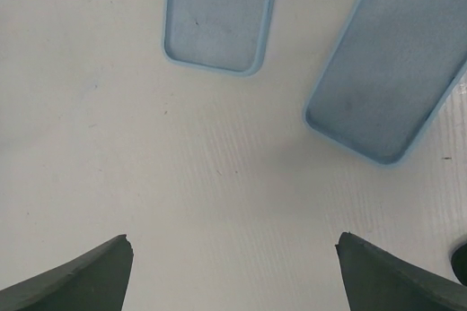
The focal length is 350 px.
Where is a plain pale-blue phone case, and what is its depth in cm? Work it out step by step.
Location: (408, 60)
Edges: (351, 13), (458, 78)
Apparent size = √((458 − 351)² + (78 − 13)²) = 125 px
True size ≈ 7.6 cm
Depth = focal length × true size ÷ apparent size = 350 × 7.6 ÷ 125 = 21.3 cm
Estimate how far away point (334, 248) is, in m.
0.270
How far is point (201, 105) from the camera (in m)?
0.281
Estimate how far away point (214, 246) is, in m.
0.313
